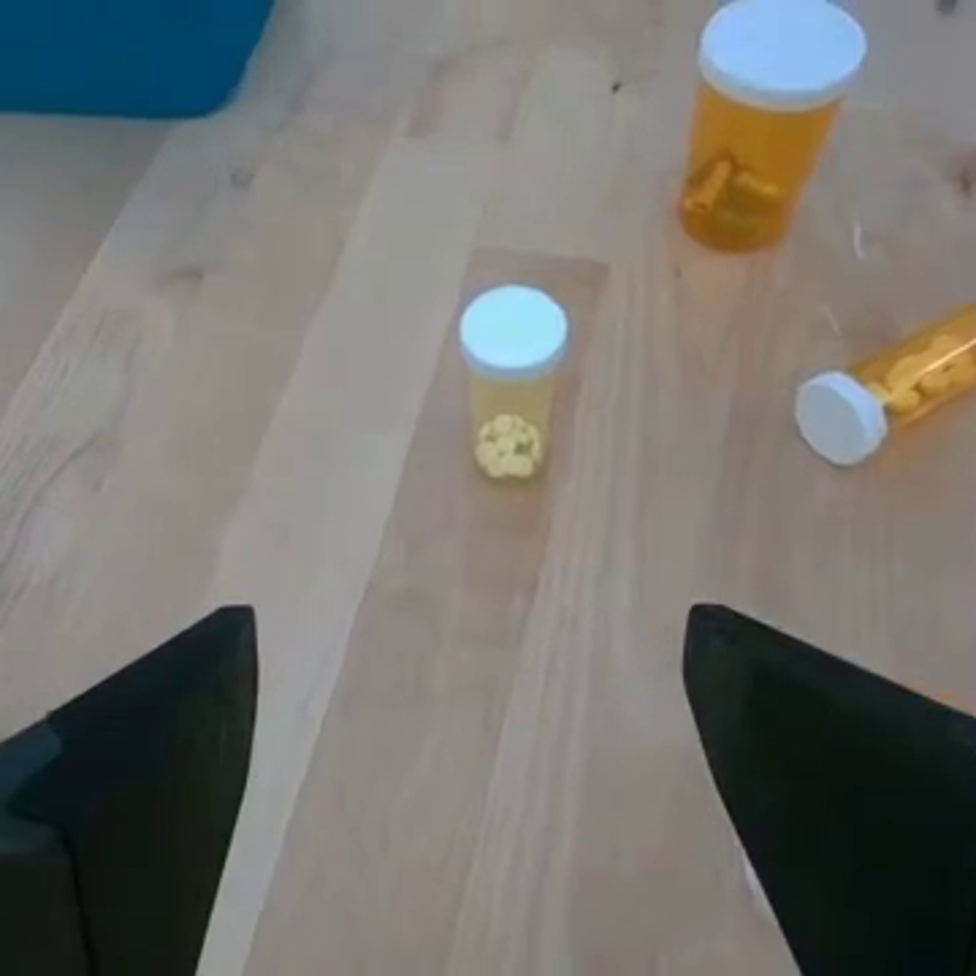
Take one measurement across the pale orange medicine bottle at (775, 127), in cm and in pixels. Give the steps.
Physical size ≈ 4.0 cm
Endpoints: (699, 92), (820, 148)
Size in pixels = sqrt((820 - 699)^2 + (148 - 92)^2) = 133 px
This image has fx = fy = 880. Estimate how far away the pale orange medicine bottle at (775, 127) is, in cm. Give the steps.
Distance = focal length * physical size / size in pixels = 880 * 4.0 / 133 = 26.5 cm
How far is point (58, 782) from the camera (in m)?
0.064
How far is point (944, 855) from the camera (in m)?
0.063
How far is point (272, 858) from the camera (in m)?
0.220
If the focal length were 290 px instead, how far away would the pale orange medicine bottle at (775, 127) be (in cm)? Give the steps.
Distance = focal length * physical size / size in pixels = 290 * 4.0 / 133 = 8.7 cm
